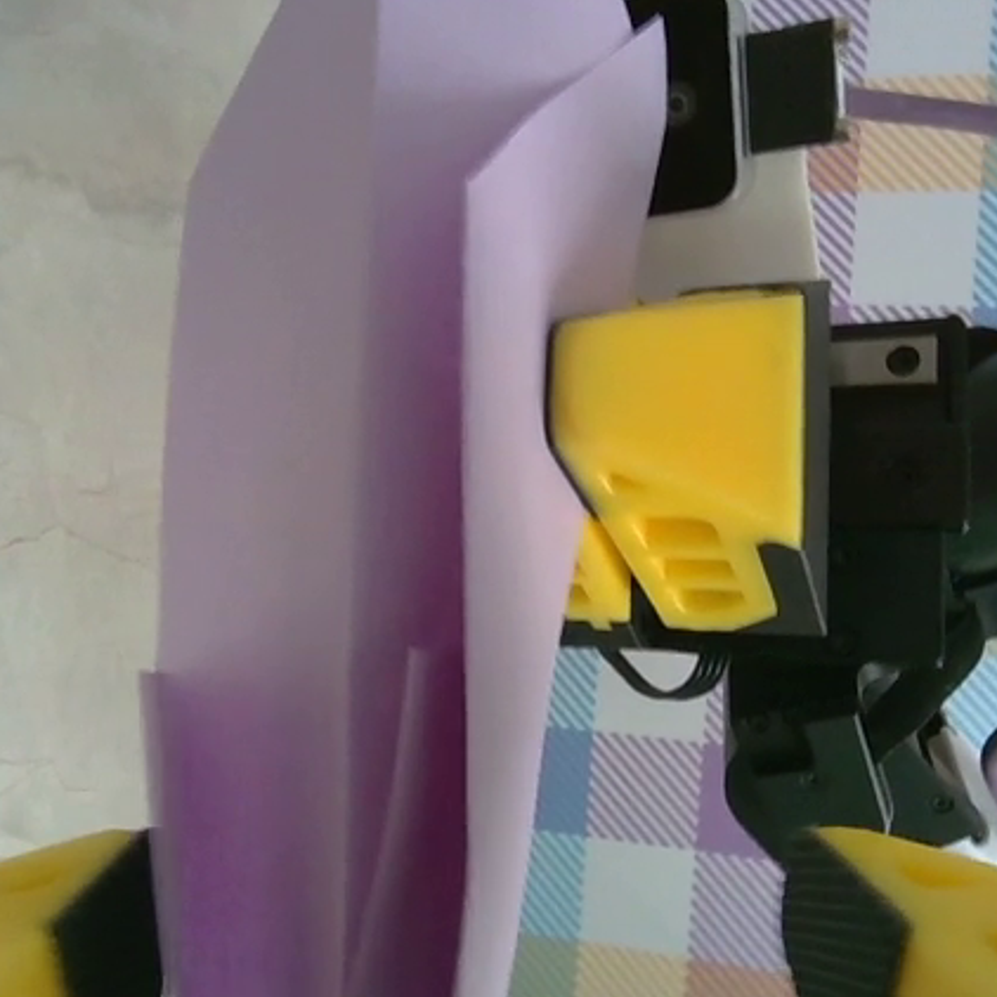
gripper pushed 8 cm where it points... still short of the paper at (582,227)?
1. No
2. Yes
1
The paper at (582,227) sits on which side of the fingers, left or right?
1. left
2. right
2
